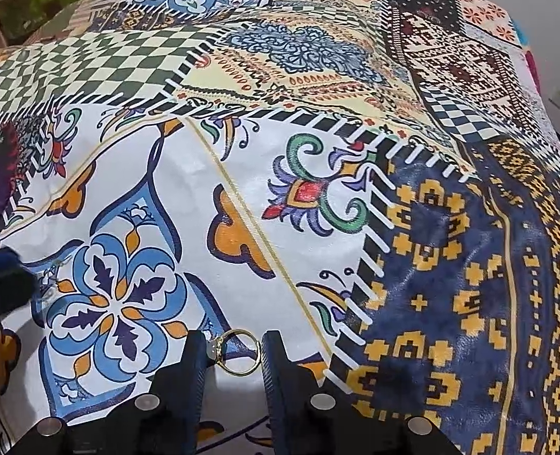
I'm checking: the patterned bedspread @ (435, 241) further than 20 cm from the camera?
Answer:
No
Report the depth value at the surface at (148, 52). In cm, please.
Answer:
17.9 cm
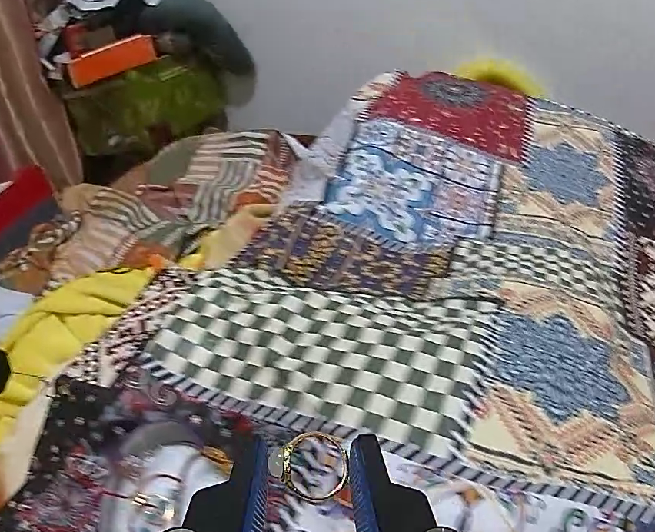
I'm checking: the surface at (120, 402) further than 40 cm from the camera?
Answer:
No
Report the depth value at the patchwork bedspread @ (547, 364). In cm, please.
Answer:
32.3 cm
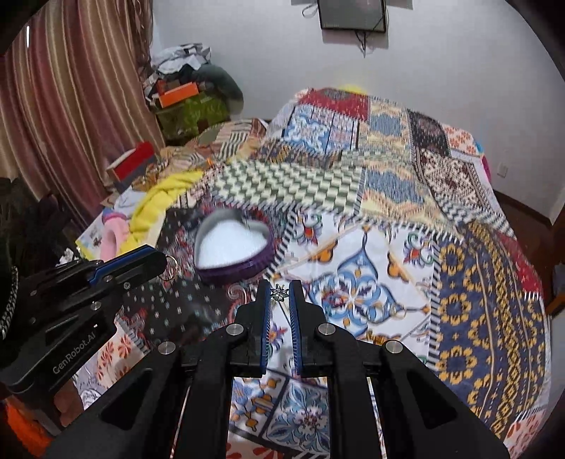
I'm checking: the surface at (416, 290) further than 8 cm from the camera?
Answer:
Yes
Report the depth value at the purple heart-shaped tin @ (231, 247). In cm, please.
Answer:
26.4 cm
